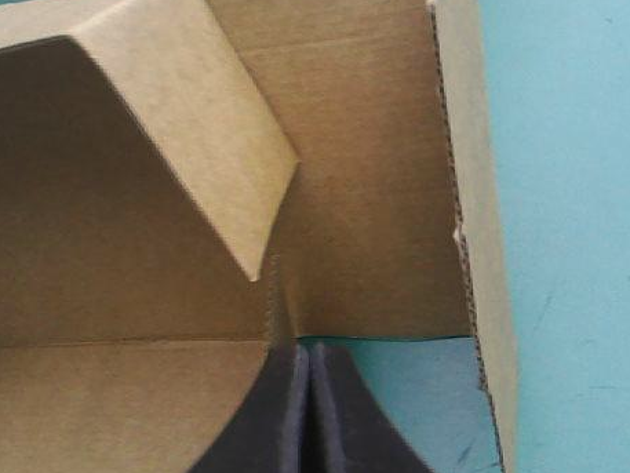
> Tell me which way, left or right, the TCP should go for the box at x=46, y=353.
left
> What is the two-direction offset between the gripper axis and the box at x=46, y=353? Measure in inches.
left 5.4, then down 4.9
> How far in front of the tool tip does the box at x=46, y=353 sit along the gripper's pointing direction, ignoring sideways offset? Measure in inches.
8.3
